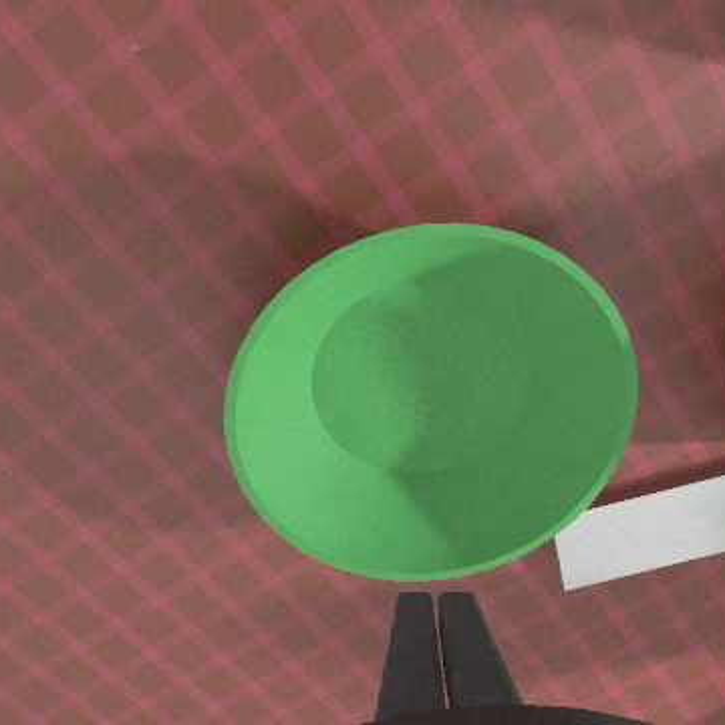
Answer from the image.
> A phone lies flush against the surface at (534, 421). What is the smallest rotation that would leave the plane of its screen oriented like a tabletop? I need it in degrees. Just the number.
42
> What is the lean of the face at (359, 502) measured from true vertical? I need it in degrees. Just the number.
46
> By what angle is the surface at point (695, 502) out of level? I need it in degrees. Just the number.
0
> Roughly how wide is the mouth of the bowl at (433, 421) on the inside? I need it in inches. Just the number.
4
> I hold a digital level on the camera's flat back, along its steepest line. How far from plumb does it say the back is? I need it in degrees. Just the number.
62
